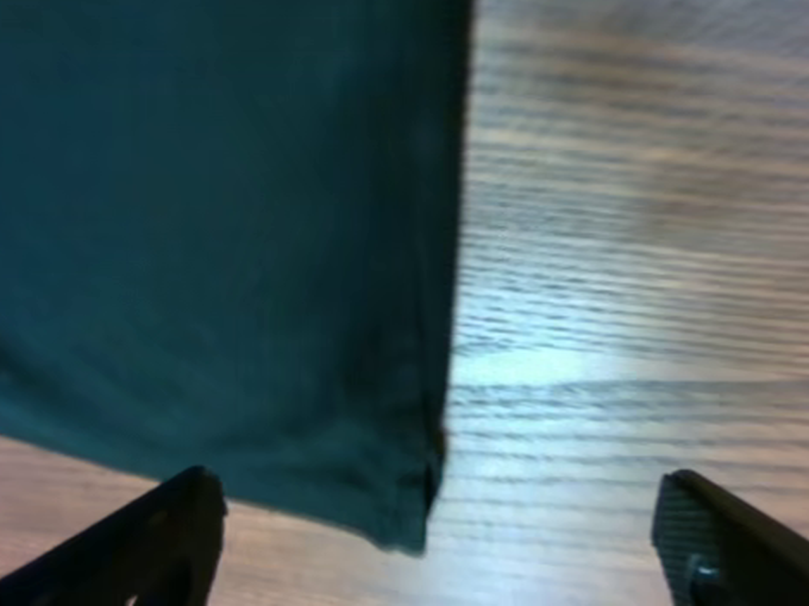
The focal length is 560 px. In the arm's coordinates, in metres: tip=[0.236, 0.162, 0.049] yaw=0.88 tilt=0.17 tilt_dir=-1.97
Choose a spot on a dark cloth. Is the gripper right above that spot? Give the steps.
Dark cloth: pixel (176, 154)
Spot straight below the gripper: (477, 322)
Gap right in the image ≈ -0.078 m
Gap up in the image ≈ 0.041 m
Image right, in the arm's axes = (cos(yaw), sin(yaw)) = (cos(0.88), sin(0.88)) = (0.637, 0.771)
Image up, in the arm's axes = (-sin(yaw), cos(yaw)) = (-0.771, 0.637)
Move = gap right * image right + gap up * image up = -0.078 * (0.637, 0.771) + 0.041 * (-0.771, 0.637) = (-0.081, -0.034) m
Goal = tip + move = (0.236, 0.162) + (-0.081, -0.034) = (0.155, 0.128) m
Length of the move = sqrt((-0.081)^2 + (-0.034)^2) = 0.088 m
Lined up (within 0.02 m)? 0.088 >= 0.02, so no
